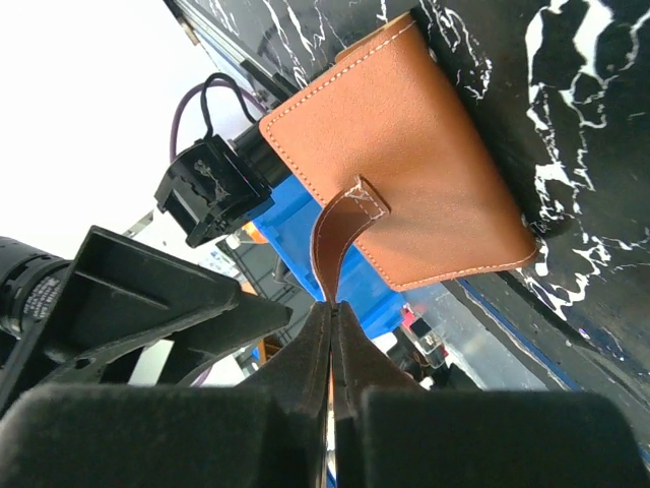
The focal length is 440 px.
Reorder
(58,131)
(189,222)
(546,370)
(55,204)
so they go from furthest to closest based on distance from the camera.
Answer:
1. (55,204)
2. (58,131)
3. (189,222)
4. (546,370)

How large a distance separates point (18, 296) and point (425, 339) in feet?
2.171

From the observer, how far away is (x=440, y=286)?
1.388 feet

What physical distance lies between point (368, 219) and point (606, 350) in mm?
128

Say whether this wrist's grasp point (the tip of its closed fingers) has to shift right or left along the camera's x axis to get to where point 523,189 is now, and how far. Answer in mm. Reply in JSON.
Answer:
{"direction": "right", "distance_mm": 72}

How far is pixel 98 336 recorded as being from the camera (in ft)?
0.721

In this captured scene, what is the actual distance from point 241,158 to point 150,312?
0.763 ft

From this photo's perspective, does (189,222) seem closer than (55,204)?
Yes

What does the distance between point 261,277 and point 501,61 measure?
8.806 ft

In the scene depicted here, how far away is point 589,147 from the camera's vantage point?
0.117 m

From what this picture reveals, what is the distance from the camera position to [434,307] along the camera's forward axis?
55.3 centimetres

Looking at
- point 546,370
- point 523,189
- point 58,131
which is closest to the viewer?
point 523,189

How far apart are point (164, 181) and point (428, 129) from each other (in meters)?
0.317

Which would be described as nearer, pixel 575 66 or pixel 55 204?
pixel 575 66

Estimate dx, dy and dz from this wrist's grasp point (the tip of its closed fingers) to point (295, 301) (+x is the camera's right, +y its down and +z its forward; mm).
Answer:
(-180, 323, 2493)

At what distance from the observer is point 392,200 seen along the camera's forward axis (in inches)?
7.08

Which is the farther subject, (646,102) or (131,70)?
(131,70)

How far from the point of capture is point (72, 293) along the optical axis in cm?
22.1

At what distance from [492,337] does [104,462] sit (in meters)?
0.392

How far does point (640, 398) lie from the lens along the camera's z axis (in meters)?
0.218

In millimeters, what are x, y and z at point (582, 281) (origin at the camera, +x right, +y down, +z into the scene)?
(103, 15, 173)

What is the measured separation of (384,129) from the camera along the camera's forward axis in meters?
0.160

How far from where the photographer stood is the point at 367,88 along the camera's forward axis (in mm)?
153

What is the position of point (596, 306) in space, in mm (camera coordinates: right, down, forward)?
(112, 26, 177)

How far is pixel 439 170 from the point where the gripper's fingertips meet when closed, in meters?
0.062

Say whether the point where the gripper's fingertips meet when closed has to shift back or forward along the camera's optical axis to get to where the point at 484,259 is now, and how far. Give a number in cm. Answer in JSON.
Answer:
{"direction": "forward", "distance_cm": 2.8}

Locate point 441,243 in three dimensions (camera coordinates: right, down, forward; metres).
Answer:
(0.048, 0.000, 0.182)
